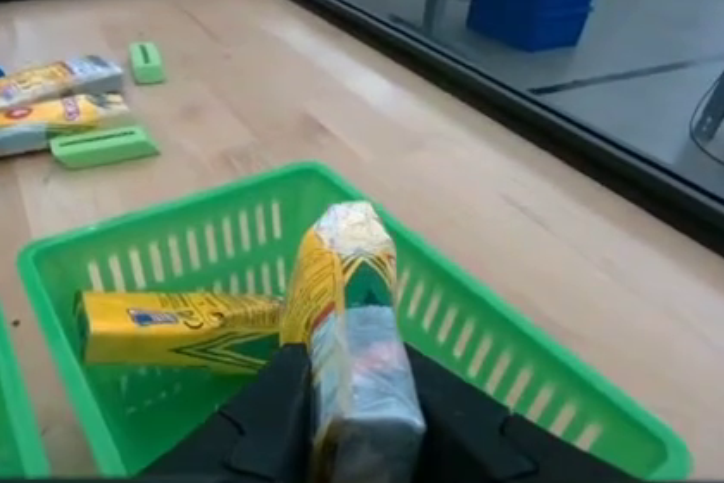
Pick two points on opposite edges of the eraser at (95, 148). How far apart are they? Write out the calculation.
Physical span: about 5.3 cm
Edges: (55, 154), (152, 140)
Span in pixels = sqrt((152 - 55)^2 + (154 - 140)^2) = 98 px
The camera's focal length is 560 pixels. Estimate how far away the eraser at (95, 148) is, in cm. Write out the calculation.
Distance from the camera = focal length * physical span / span in pixels = 560 * 5.3 / 98 = 30.3 cm
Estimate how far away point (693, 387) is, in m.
0.210
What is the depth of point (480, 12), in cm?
314.5
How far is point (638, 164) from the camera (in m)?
0.307
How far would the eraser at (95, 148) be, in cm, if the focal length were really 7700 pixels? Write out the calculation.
Distance from the camera = focal length * physical span / span in pixels = 7700 * 5.3 / 98 = 416.4 cm
